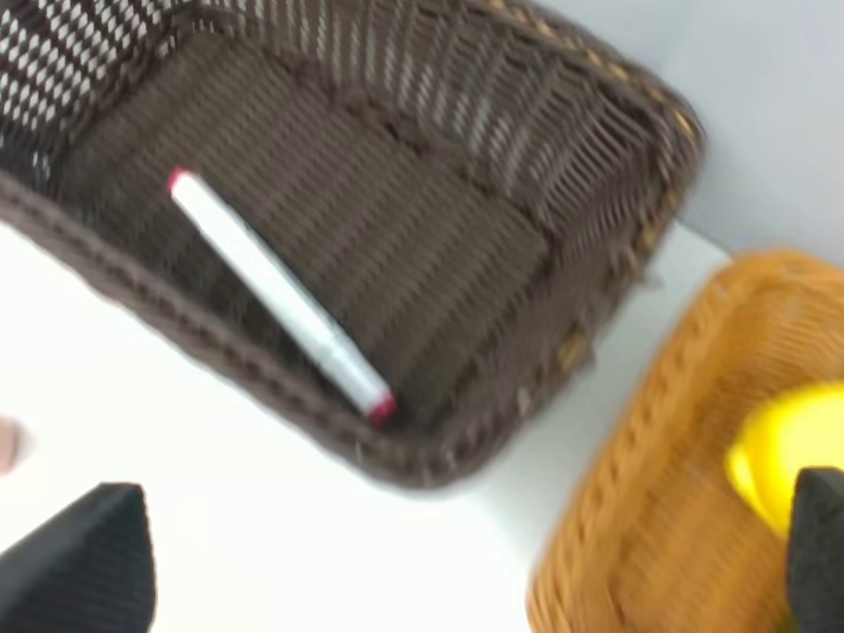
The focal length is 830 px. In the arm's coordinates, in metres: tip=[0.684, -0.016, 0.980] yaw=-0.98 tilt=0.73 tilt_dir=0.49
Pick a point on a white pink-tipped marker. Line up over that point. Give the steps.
White pink-tipped marker: pixel (279, 293)
Spot straight below the gripper: (395, 573)
Offset right in the picture ≈ -0.056 m
Offset up in the picture ≈ 0.124 m
Picture right, in the arm's axes = (cos(yaw), sin(yaw)) = (cos(-0.98), sin(-0.98)) = (0.557, -0.830)
Picture up, in the arm's axes = (-sin(yaw), cos(yaw)) = (0.830, 0.557)
Move = offset right * picture right + offset up * picture up = -0.056 * (0.557, -0.830) + 0.124 * (0.830, 0.557) = (0.072, 0.116) m
Target = tip + move = (0.684, -0.016) + (0.072, 0.116) = (0.756, 0.100) m
Distance to move = sqrt(0.072^2 + 0.116^2) = 0.137 m
Lined up before moving (within 0.02 m)? 0.137 >= 0.02, so no
